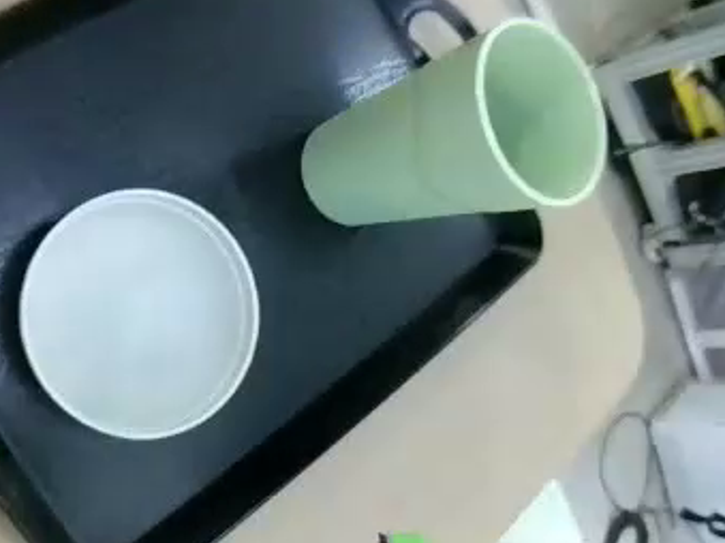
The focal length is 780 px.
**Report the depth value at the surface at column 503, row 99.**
39.5 cm

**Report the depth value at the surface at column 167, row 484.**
39.3 cm

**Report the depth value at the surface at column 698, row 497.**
215.3 cm

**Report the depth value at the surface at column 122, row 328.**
34.9 cm

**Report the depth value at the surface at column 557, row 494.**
77.7 cm

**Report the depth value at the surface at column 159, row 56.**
41.1 cm

